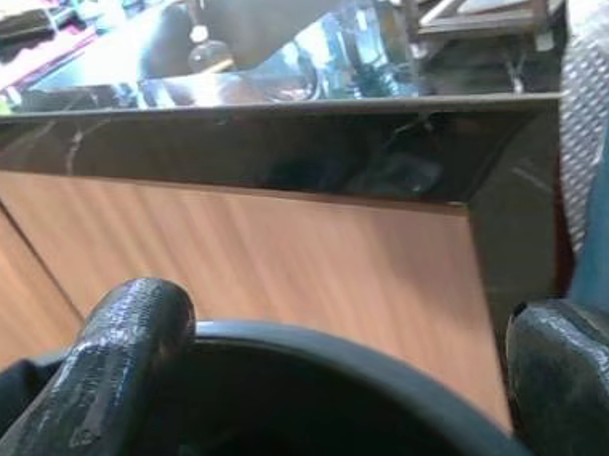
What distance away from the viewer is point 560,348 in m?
0.08

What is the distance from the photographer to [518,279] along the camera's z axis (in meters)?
0.49

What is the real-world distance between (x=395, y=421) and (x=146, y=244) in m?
0.76

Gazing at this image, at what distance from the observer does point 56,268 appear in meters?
1.04

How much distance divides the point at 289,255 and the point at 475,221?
248 millimetres

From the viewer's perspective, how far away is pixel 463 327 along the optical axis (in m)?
0.57

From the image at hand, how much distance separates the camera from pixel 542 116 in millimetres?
413

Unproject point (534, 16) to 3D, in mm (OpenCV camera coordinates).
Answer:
(166, -153, 477)

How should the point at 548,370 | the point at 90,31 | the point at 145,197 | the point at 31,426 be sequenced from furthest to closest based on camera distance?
the point at 90,31 → the point at 145,197 → the point at 548,370 → the point at 31,426

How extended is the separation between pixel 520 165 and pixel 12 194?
2.884ft

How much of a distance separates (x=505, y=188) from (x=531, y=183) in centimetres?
2.0

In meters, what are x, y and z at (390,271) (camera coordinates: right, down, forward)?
(0.077, 0.039, 0.590)

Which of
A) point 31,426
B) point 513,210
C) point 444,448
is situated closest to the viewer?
point 31,426

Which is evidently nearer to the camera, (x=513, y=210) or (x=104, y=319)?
(x=104, y=319)

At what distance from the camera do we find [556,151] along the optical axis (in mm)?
420

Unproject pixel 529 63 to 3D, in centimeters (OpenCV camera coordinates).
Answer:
(15.6, -11.4, 45.6)

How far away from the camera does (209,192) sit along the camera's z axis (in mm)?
730

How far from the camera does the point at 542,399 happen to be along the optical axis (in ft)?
0.29

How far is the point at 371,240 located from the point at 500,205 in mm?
143

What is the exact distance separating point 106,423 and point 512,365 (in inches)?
2.65

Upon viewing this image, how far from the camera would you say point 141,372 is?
7.2 centimetres

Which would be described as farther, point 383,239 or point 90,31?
point 90,31

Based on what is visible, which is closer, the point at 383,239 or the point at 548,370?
the point at 548,370
